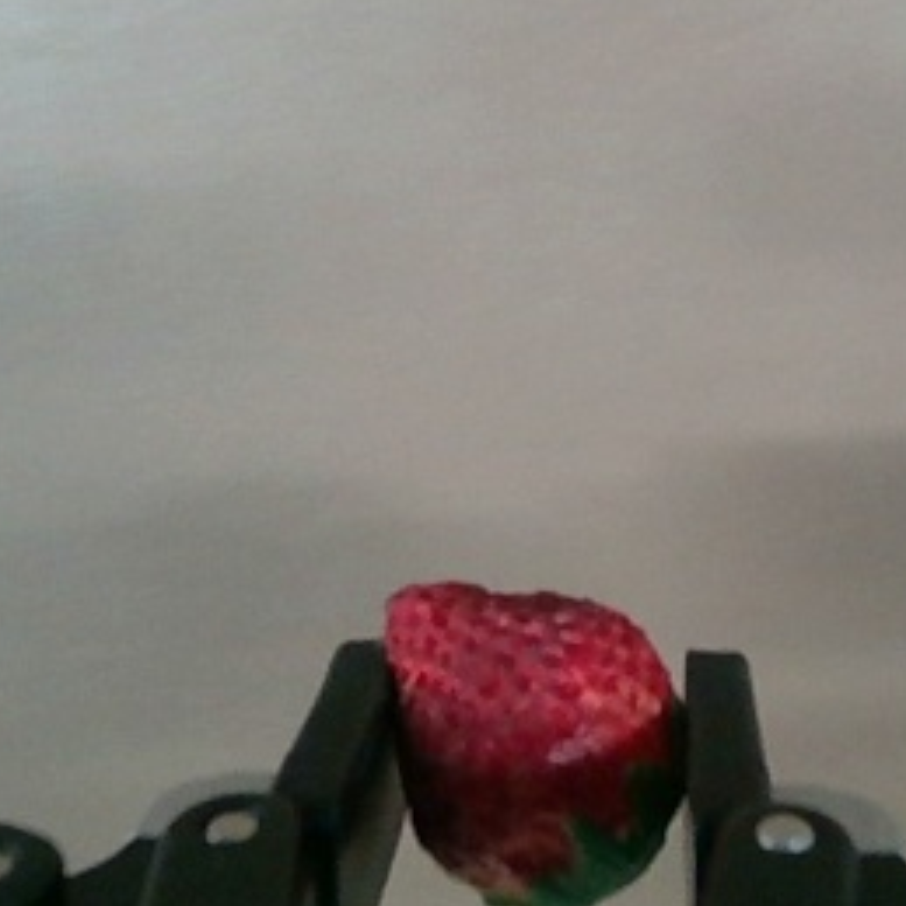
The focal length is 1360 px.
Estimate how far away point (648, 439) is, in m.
0.246
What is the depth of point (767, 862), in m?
0.114
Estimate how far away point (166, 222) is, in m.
0.243
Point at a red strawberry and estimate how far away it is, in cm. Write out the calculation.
Position in the image: (533, 694)
Endpoints: (400, 750), (680, 750)
Span in the image = 680 - 400 = 280 px
Physical span ≈ 2.9 cm
Distance = focal length * physical span / span in the image = 1360 * 2.9 / 280 = 14.1 cm
